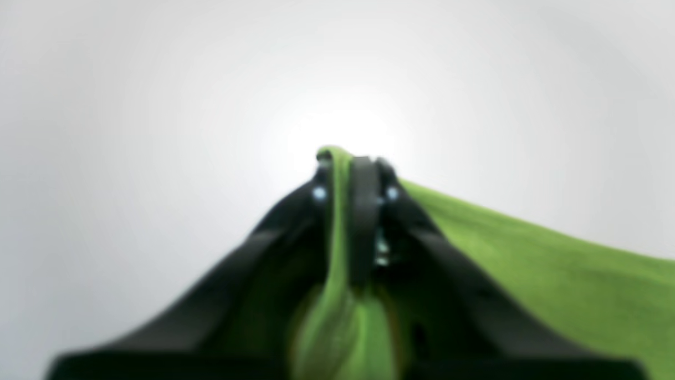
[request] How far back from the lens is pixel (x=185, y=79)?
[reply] About 13.9 centimeters.
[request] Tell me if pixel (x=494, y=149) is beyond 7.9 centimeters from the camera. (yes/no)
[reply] Yes.
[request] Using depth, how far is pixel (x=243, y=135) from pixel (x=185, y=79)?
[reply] About 4.0 centimeters.
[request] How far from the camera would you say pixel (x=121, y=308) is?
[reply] About 11.3 centimeters.
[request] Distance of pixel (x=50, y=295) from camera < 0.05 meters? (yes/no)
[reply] No.
